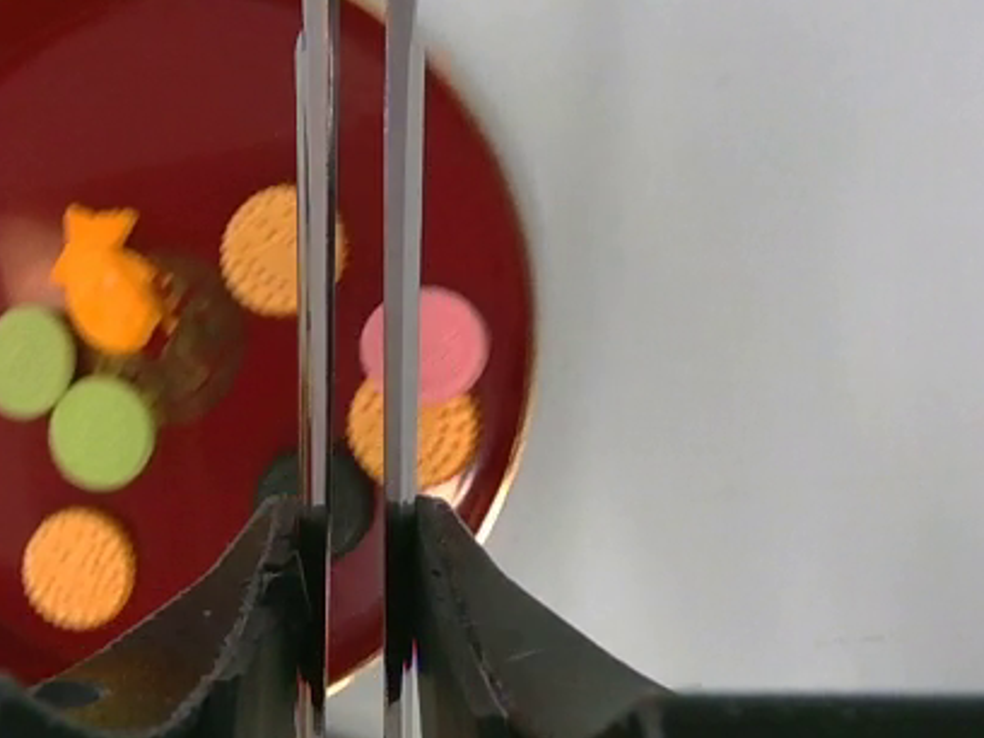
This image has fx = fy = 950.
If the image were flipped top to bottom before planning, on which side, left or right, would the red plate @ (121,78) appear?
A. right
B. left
B
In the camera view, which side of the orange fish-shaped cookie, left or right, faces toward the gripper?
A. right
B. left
A
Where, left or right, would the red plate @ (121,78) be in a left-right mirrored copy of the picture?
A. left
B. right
B
